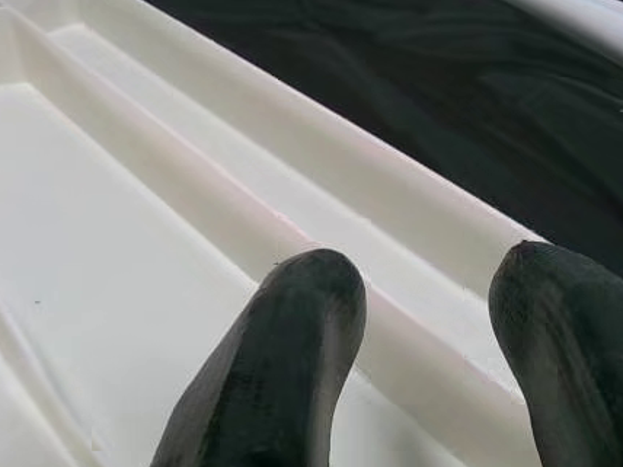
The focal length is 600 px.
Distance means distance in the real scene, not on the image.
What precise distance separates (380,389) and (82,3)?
0.726 feet

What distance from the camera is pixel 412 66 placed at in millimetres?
284

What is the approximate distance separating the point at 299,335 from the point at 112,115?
0.576 feet

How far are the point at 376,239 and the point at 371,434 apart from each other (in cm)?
6.5

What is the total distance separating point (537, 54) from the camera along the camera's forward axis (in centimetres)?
31.4

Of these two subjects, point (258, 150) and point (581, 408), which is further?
point (258, 150)

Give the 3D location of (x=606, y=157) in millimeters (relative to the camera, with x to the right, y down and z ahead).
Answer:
(128, -33, 243)

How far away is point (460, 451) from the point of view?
0.435ft

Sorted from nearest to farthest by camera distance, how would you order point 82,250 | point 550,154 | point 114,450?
point 114,450
point 82,250
point 550,154

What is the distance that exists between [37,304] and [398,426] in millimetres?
100

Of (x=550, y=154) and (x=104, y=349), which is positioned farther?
(x=550, y=154)

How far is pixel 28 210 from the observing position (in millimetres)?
195

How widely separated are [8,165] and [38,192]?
0.021 metres

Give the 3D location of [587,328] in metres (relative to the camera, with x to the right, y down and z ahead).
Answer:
(0.032, 0.011, 0.065)

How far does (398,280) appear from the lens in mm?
171

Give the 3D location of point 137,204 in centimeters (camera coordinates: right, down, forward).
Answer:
(-5.6, -1.0, 20.1)

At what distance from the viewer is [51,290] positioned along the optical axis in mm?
168

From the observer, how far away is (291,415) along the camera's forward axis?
6.1 centimetres

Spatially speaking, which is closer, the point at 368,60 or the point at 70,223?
the point at 70,223

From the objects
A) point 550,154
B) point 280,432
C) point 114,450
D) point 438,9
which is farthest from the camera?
point 438,9

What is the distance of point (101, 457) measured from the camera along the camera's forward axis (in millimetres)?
130

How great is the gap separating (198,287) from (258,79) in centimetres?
7.8

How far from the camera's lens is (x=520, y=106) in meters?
0.265
